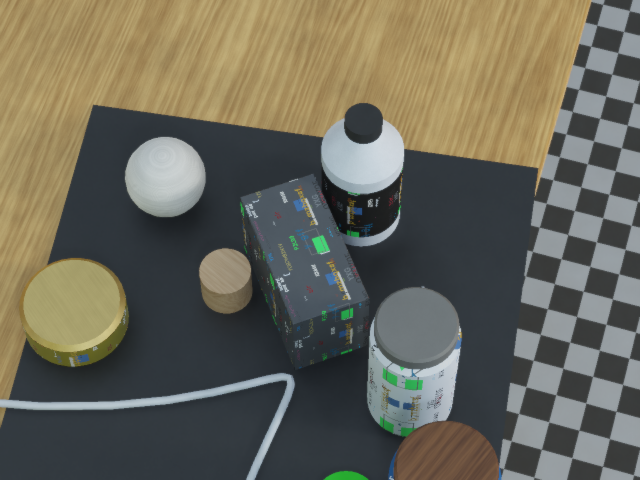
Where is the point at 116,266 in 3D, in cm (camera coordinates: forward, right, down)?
(145.9, -16.9, 2.2)

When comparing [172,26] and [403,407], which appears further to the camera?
[172,26]

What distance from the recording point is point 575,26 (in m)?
1.583

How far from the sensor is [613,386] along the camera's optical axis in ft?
7.736

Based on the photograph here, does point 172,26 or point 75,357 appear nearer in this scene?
point 75,357

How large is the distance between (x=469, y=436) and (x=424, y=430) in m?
0.032

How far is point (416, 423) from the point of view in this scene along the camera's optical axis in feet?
4.436

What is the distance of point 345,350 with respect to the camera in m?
1.413

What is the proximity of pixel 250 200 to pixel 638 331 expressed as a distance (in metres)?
1.129

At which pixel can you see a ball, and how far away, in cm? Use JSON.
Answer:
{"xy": [165, 177], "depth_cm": 142.9}

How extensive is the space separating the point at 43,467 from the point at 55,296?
137 mm

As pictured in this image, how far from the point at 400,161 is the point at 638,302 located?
110.6cm

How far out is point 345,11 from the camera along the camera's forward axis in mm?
1593

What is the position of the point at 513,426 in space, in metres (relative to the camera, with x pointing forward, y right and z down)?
(2.330, 0.257, 0.247)

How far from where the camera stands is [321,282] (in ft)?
4.452

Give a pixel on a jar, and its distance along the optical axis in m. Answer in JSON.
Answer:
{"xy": [412, 360], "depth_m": 1.265}

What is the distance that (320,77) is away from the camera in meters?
1.556

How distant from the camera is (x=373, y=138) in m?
1.361

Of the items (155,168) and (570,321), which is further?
(570,321)
